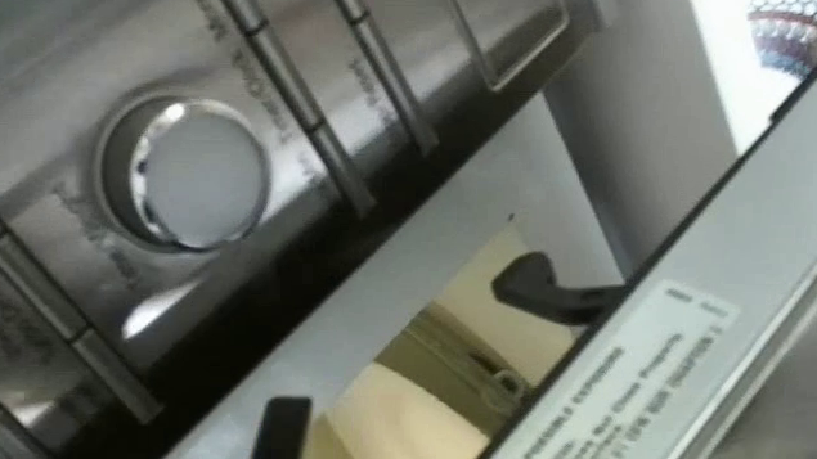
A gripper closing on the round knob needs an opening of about 3.0 centimeters.
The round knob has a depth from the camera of 16.5 centimeters.
